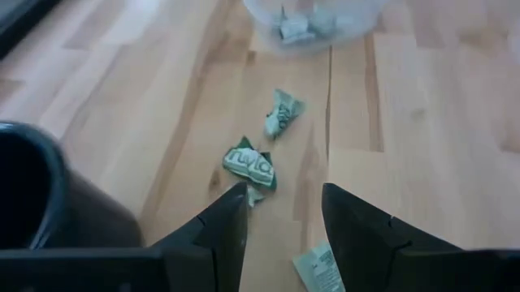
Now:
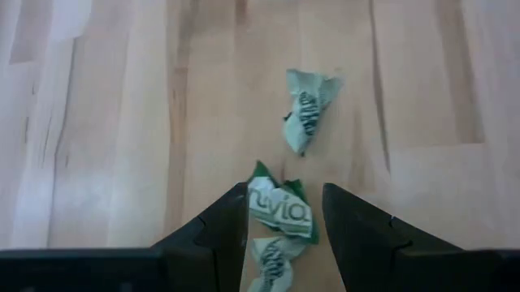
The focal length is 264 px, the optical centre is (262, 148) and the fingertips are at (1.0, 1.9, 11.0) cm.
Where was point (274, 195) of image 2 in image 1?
[251, 154]
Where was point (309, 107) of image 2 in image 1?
[285, 112]
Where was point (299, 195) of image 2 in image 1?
[267, 160]
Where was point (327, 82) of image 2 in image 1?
[298, 103]
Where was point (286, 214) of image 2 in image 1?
[257, 167]
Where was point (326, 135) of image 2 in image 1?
[291, 134]
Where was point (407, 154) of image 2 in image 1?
[340, 153]
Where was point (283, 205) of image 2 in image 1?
[256, 161]
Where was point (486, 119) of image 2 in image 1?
[386, 140]
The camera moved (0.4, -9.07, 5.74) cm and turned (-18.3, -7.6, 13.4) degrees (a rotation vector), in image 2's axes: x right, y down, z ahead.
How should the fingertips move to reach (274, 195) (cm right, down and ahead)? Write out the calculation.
Same point in image 1: (251, 154)
Lens distortion: small
Corrected for the turn = (251, 154) rotated by (18.3, 7.6, -13.4) degrees = (278, 66)
Disparity in y = 66 - 195 = -129 px
Pixels from centre = 66 - 148 = -82 px
Depth = (focal length * move down - pixels from centre * move ahead) / disparity = (264 * (-9.07) - (-82) * 5.74) / (-129) = (-2394.48 - (-470.68)) / (-129) = -1923.8 / (-129) = 14.9 cm
Right of the camera = (x - centre x) * depth / focal length = (274 - 262) * 14.9 / 264 = 0.7 cm
Down from the camera = (y - centre y) * depth / focal length = (195 - 148) * 14.9 / 264 = 2.7 cm
From the fingertips = (right, down, depth) - fingertips = (0.7, 2.7, 14.9) - (1.0, 1.9, 11.0) = (-0.3, 0.8, 3.9) cm
Would closing now pinch that exact spot? no
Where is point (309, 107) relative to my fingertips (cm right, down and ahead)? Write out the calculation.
Same point in image 1: (285, 112)
Lens distortion: small
Corrected for the turn = (285, 112) rotated by (18.3, 7.6, -13.4) degrees = (304, 8)
Disparity in y = 8 - 107 = -99 px
Pixels from centre = 8 - 148 = -140 px
Depth = (focal length * move down - pixels from centre * move ahead) / disparity = (264 * (-9.07) - (-140) * 5.74) / (-99) = (-2394.48 - (-803.6)) / (-99) = -1590.88 / (-99) = 16.1 cm
Right of the camera = (x - centre x) * depth / focal length = (309 - 262) * 16.1 / 264 = 2.9 cm
Down from the camera = (y - centre y) * depth / focal length = (107 - 148) * 16.1 / 264 = -2.5 cm
From the fingertips = (right, down, depth) - fingertips = (2.9, -2.5, 16.1) - (1.0, 1.9, 11.0) = (1.9, -4.4, 5.1) cm
Would closing now pinch that exact spot? no
